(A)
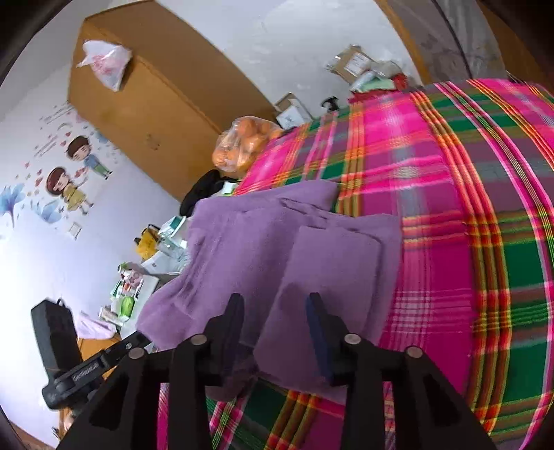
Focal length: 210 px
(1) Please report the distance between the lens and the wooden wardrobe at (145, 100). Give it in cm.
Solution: 75.4
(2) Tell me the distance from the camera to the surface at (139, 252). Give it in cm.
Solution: 110.8
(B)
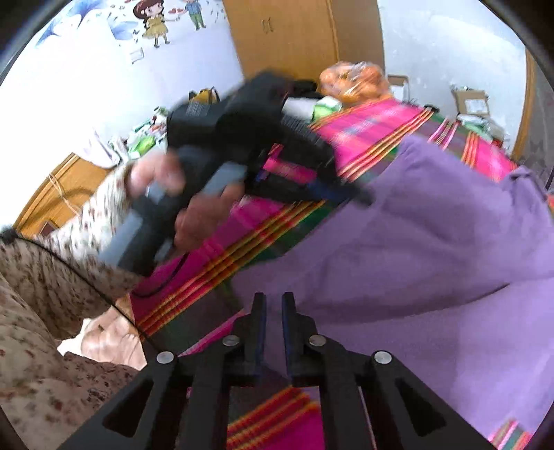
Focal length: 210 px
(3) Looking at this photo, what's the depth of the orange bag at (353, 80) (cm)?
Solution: 56.7
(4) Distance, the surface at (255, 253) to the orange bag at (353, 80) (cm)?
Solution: 76.9
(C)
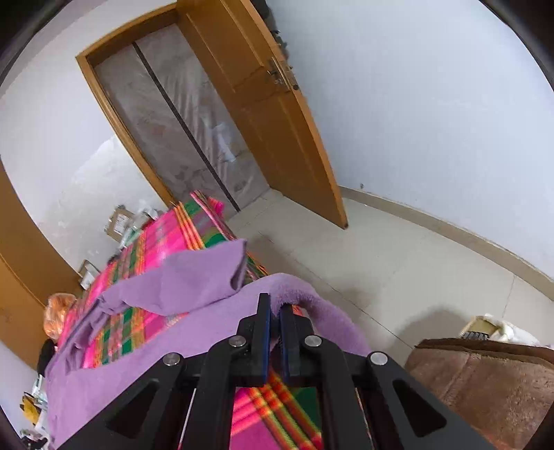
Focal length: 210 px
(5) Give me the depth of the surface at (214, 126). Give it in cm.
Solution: 155.4
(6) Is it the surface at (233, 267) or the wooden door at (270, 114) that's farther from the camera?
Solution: wooden door at (270, 114)
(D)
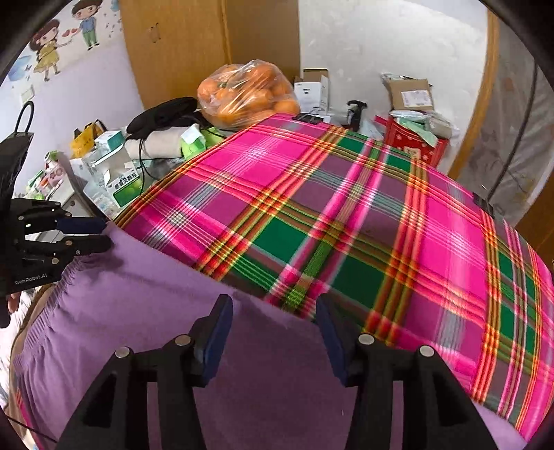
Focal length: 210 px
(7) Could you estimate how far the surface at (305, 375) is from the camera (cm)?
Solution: 11.3
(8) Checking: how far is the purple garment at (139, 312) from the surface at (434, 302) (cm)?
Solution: 24.4
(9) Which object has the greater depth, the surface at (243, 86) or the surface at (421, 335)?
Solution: surface at (243, 86)
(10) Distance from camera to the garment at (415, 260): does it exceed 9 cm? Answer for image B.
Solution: yes
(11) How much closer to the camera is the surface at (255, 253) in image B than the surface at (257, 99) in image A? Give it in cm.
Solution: 90.4
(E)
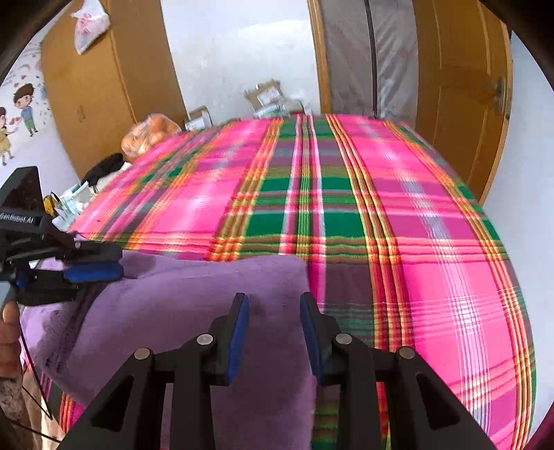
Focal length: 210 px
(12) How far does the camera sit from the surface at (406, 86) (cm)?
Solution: 109.7
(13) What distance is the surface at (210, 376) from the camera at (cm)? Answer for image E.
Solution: 6.3
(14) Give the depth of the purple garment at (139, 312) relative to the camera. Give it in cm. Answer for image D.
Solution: 14.0
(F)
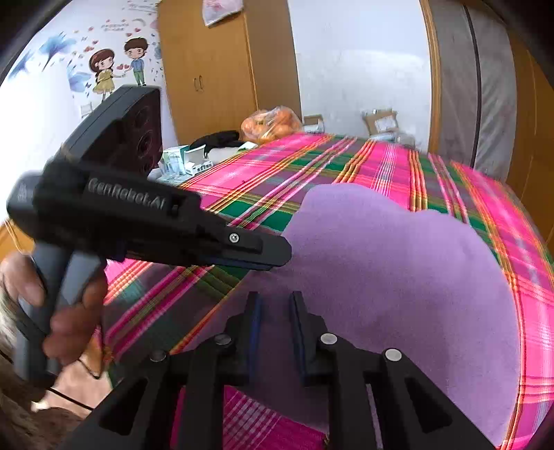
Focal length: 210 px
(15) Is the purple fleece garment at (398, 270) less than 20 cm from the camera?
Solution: yes
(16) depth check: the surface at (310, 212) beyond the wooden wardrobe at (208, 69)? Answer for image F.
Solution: no
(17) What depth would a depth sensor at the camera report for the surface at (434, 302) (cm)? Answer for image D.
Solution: 13.6
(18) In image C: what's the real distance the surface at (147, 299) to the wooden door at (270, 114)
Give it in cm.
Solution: 110.9
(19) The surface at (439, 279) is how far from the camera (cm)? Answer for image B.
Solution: 13.8
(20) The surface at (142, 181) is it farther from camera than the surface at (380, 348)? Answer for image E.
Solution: yes
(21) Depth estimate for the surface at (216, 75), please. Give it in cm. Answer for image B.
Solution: 110.2
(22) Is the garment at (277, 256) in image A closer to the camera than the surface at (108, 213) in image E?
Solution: yes
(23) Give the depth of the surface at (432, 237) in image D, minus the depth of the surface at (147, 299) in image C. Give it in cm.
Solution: -9.9
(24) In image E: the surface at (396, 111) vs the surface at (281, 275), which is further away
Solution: surface at (396, 111)
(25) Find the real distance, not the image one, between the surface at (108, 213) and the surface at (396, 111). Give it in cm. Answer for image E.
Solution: 193.3
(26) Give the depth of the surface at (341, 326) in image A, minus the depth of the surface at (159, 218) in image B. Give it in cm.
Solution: -4.1
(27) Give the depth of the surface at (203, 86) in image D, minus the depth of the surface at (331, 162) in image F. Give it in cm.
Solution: 7.4
